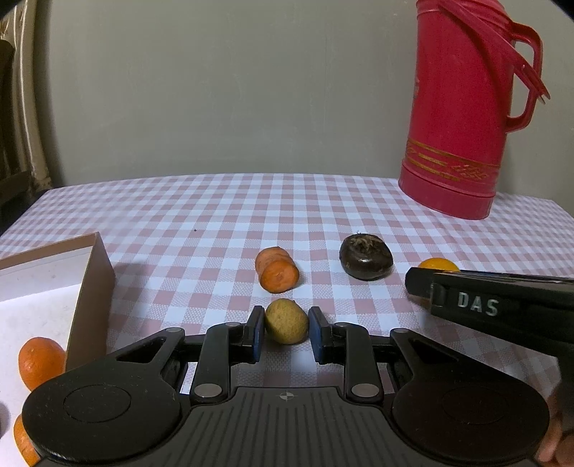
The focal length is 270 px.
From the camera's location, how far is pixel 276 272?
185mm

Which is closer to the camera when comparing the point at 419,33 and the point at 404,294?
the point at 404,294

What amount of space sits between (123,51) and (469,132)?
54.4 centimetres

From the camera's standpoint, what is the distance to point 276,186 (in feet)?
1.158

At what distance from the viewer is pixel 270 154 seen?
1.364ft

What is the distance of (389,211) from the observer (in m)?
0.301

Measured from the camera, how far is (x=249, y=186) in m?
0.355

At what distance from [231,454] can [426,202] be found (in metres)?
0.351

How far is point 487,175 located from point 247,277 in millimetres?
313

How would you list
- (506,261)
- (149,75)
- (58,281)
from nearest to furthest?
(58,281) → (506,261) → (149,75)

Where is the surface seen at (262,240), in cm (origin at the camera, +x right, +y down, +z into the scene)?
(-2.2, -0.6, 24.9)

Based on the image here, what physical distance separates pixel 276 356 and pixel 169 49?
17.88 inches

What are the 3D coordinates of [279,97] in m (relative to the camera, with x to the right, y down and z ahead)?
(-0.010, -0.227, 0.364)

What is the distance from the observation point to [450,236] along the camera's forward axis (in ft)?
0.844

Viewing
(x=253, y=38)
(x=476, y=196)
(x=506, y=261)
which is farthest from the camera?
(x=253, y=38)

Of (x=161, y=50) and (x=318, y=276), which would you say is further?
(x=161, y=50)

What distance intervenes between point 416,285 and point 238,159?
35.2cm

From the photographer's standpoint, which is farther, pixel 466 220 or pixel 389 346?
pixel 466 220

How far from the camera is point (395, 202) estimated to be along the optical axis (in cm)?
32.2

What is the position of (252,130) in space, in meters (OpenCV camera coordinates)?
(-0.055, -0.184, 0.395)

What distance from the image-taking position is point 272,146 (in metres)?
0.408

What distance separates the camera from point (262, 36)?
308 millimetres

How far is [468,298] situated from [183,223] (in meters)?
0.265
